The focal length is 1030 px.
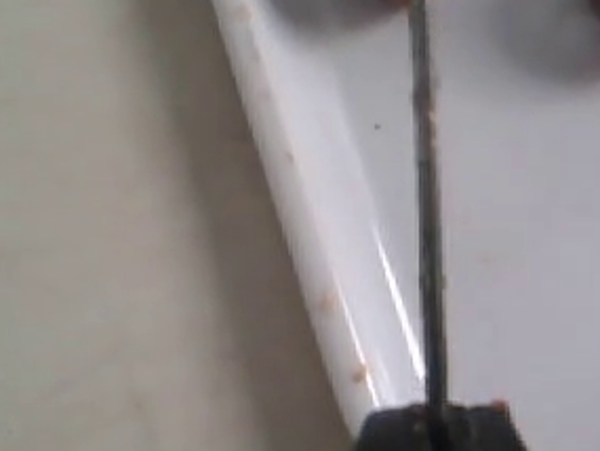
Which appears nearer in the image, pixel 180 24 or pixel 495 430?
pixel 495 430

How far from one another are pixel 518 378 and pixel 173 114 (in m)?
0.080

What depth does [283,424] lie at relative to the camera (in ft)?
0.594

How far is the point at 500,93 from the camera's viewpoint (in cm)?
19.8

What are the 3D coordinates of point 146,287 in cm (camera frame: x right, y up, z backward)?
(-2.7, -1.1, -18.7)

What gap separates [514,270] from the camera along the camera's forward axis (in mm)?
189

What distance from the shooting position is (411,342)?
18.4cm

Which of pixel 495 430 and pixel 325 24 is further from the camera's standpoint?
pixel 325 24

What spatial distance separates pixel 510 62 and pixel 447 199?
0.031 m

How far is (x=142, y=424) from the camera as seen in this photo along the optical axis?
18.0 centimetres

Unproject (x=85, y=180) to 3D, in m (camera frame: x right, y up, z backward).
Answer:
(-0.038, 0.008, -0.192)

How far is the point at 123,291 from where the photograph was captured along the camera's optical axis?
7.34 inches

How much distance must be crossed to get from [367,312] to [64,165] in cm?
6.0

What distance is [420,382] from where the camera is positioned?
18.2cm

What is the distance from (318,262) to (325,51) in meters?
0.044

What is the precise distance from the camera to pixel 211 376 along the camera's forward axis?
183mm

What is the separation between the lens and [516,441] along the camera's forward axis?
0.104 m

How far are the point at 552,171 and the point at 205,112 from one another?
67mm

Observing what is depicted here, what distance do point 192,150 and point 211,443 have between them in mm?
53

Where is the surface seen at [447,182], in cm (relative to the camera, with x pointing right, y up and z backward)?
(2.8, 0.8, -19.3)
